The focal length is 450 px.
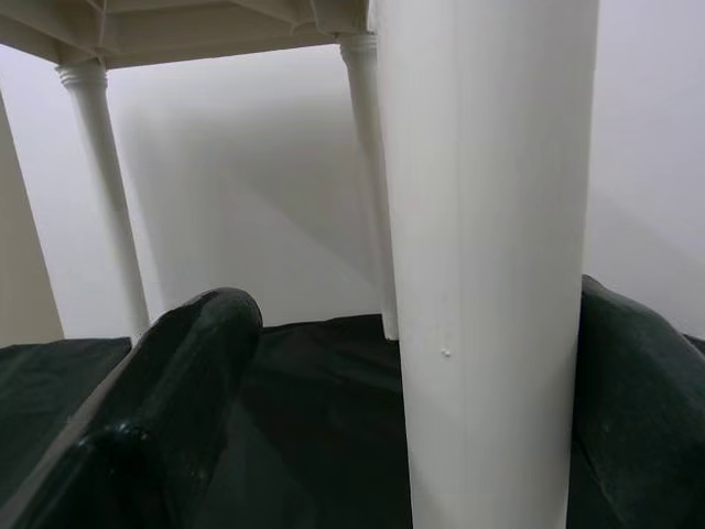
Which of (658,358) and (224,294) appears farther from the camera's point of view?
(224,294)

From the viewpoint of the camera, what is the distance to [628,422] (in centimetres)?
6.4

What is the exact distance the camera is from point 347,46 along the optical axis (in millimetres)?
386

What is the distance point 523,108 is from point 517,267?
0.074 ft

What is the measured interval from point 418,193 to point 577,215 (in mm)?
25

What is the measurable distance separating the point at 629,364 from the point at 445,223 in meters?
0.034

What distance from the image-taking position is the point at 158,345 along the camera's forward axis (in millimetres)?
67

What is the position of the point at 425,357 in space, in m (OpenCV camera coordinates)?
(0.013, 0.017, 0.075)

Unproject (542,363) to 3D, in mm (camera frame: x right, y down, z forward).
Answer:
(31, 17, 70)

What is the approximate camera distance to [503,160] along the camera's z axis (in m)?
0.063

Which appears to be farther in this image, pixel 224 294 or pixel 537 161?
pixel 224 294

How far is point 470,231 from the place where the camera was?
66mm

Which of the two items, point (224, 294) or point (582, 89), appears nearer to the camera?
point (582, 89)

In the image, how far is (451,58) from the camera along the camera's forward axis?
62 mm

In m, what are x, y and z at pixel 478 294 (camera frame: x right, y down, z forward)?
(0.020, 0.006, 0.068)

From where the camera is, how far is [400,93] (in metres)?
0.067

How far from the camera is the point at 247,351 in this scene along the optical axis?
8.7 centimetres

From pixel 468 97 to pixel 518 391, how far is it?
1.82 inches

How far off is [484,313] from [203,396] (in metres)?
0.045

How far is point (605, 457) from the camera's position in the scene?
6.8 cm
